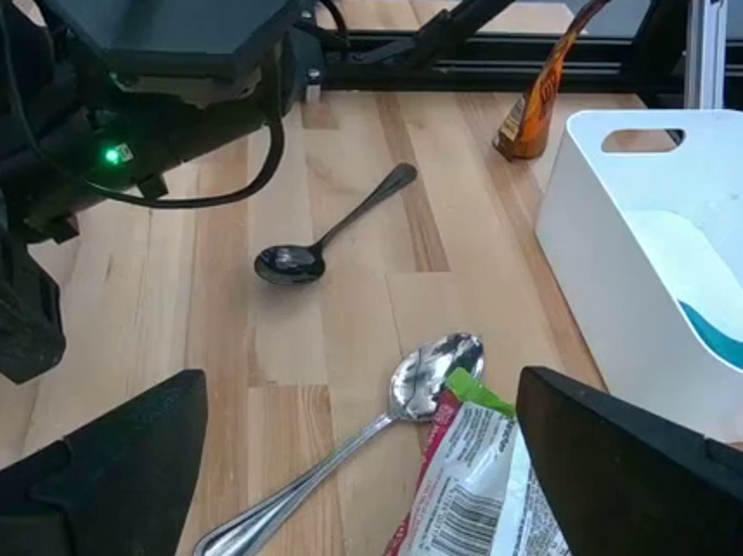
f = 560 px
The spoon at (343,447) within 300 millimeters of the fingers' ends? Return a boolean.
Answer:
True
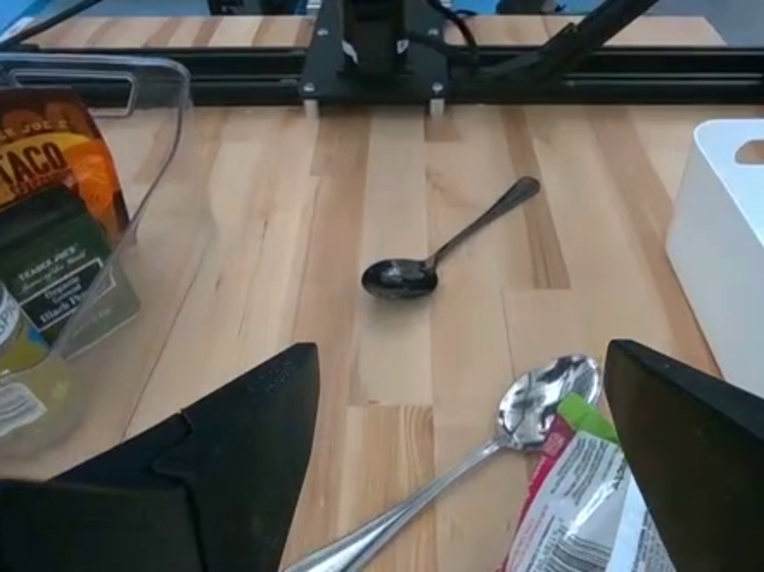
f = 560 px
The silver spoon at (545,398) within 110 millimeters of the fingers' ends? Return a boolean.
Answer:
False
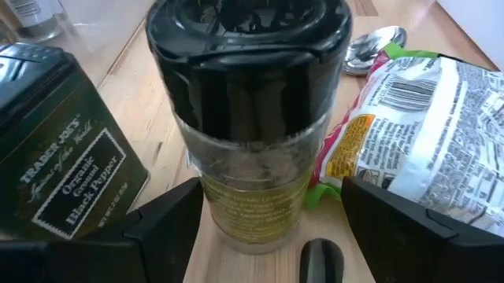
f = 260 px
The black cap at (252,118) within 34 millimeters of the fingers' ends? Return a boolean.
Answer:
False
